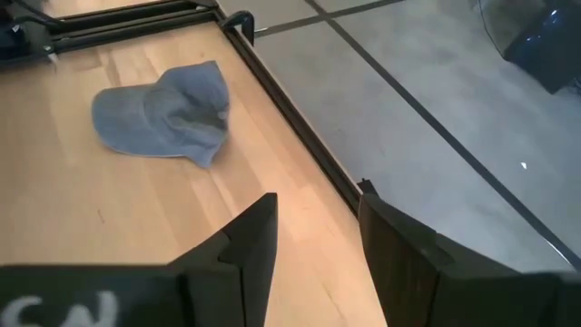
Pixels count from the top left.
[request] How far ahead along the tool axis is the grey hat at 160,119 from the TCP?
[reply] About 0.320 m.
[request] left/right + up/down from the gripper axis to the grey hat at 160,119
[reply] Move the gripper 0.197 m to the left and 0.034 m down.
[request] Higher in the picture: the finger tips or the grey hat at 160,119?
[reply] The grey hat at 160,119 is higher in the picture.
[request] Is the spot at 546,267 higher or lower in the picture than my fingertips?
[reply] In the picture, the spot at 546,267 appears lower than the fingertips.
